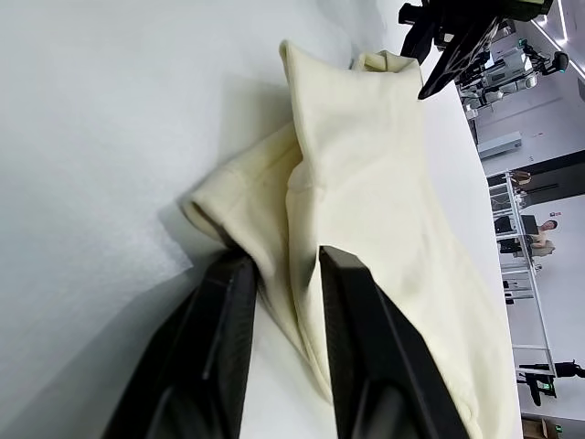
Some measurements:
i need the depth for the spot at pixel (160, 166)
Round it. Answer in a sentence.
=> The distance between the lens and the spot at pixel (160, 166) is 0.08 metres.
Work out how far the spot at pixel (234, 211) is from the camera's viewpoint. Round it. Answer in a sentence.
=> The distance between the camera and the spot at pixel (234, 211) comes out to 0.09 metres.
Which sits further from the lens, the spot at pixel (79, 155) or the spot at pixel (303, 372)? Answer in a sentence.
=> For the spot at pixel (303, 372) versus the spot at pixel (79, 155), the deeper object is the spot at pixel (303, 372).
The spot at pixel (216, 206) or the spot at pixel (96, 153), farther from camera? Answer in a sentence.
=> Measured from the camera, the farther of the spot at pixel (216, 206) and the spot at pixel (96, 153) is the spot at pixel (216, 206).
